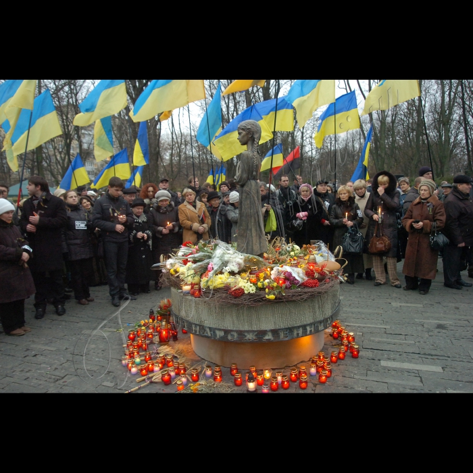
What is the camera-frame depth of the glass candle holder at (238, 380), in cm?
384.0
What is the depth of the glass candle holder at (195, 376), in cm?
395.6
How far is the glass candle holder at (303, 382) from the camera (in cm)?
376.2
